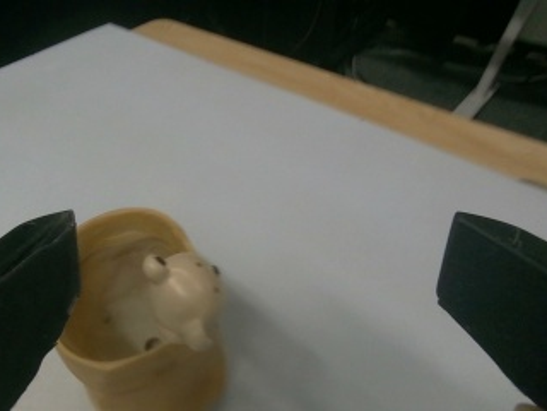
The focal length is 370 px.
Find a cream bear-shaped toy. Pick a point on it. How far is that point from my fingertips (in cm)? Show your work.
Where the fingertips would meet: pixel (249, 233), depth ~ 11.2 cm
Cream bear-shaped toy: pixel (183, 290), depth ~ 12.3 cm
Ahead = object depth - fingertip depth = 12.3 - 11.2 = 1.1 cm
Right of the fingertips ~ -2.1 cm
Down from the fingertips ~ 1.9 cm
Total distance = sqrt(ahead**2 + right**2 + down**2) = sqrt(1.1**2 + (-2.1)**2 + 1.9**2) = 3.0 cm
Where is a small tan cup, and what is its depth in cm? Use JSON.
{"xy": [139, 372], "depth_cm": 13.6}
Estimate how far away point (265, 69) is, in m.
0.47
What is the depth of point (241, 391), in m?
0.20
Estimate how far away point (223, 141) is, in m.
0.34
